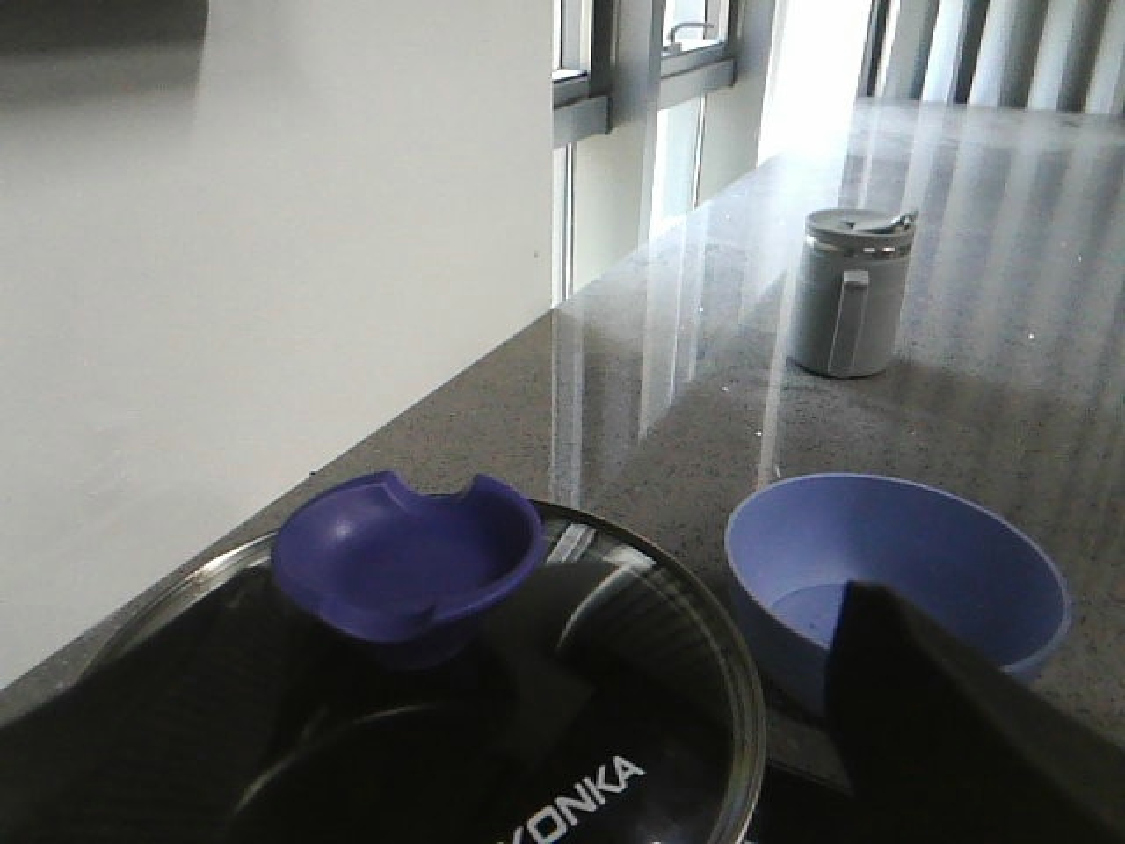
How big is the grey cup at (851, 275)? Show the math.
True size ≈ 13.9 cm
Edge pixels: (836, 377), (862, 210)
Size in the image = √((862 − 836)² + (377 − 210)²) = 169 px
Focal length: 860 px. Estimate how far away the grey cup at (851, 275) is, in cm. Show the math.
Depth = focal length × true size ÷ size in the image = 860 × 13.9 ÷ 169 = 70.7 cm
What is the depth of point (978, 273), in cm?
95.5
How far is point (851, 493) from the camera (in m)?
0.461
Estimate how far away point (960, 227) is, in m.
1.117
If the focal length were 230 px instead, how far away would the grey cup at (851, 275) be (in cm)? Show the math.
Depth = focal length × true size ÷ size in the image = 230 × 13.9 ÷ 169 = 18.9 cm
